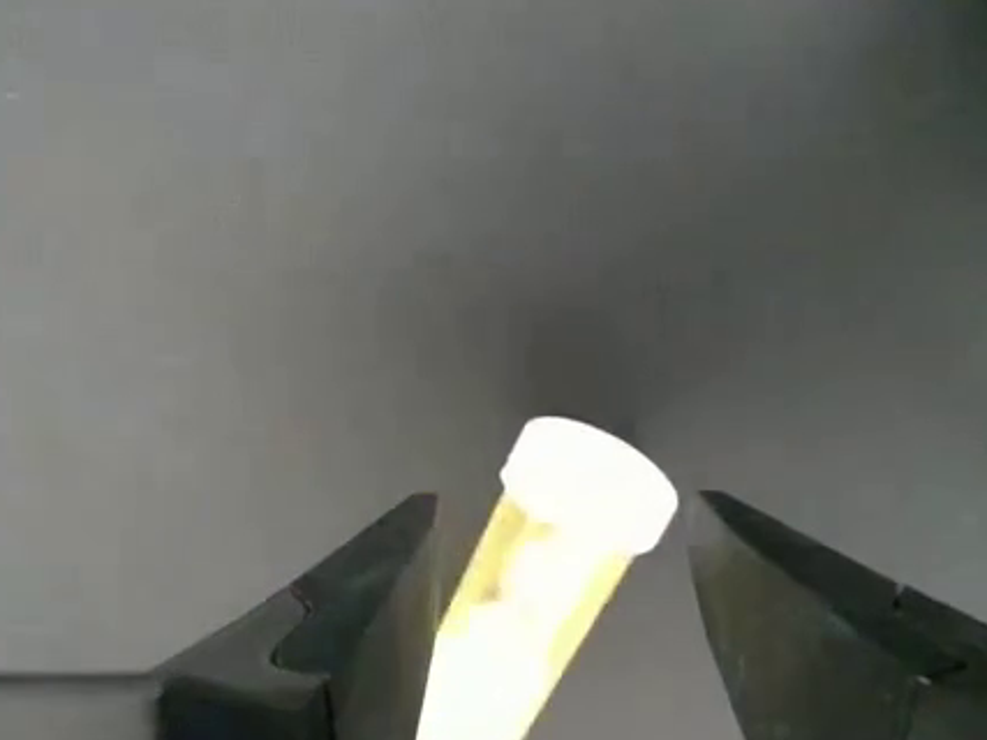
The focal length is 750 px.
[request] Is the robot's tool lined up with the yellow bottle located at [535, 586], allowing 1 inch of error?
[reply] yes
